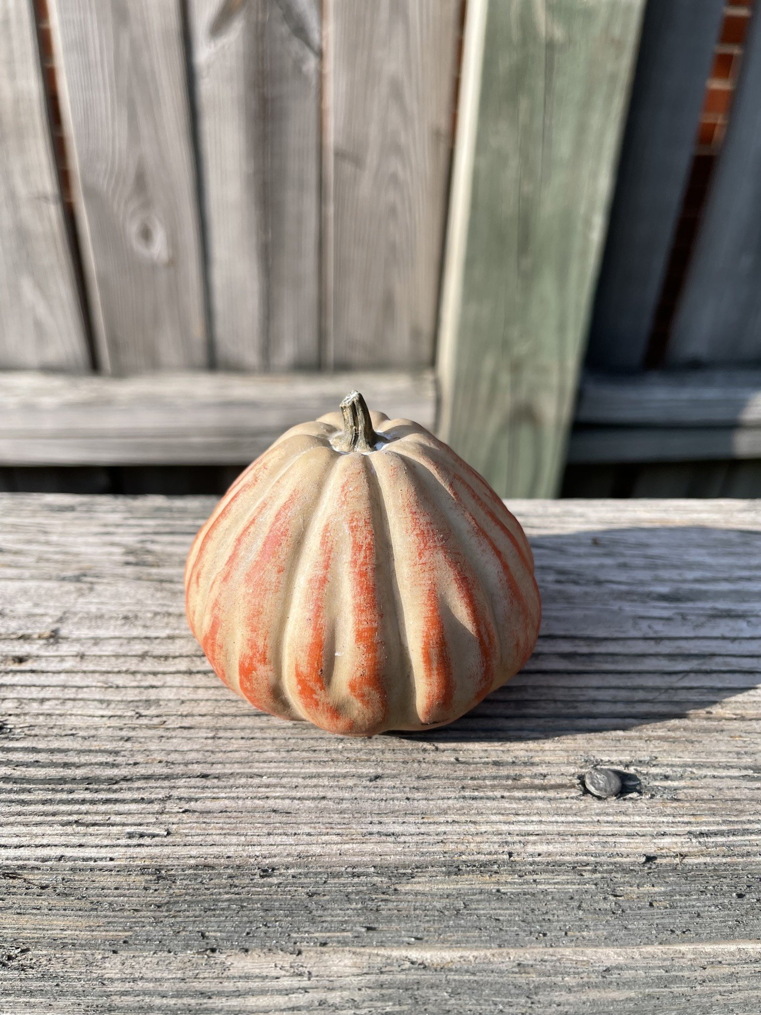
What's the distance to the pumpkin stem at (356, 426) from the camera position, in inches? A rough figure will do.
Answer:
11 inches or so.
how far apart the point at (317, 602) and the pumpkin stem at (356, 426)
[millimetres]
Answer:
It comes to 49 millimetres.
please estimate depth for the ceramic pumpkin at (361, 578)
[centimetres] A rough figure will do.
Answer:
Around 26 centimetres.
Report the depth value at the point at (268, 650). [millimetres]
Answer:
Its depth is about 269 millimetres.
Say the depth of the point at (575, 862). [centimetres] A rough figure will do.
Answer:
The point at (575, 862) sits about 26 centimetres away.
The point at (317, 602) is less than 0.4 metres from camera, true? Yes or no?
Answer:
yes
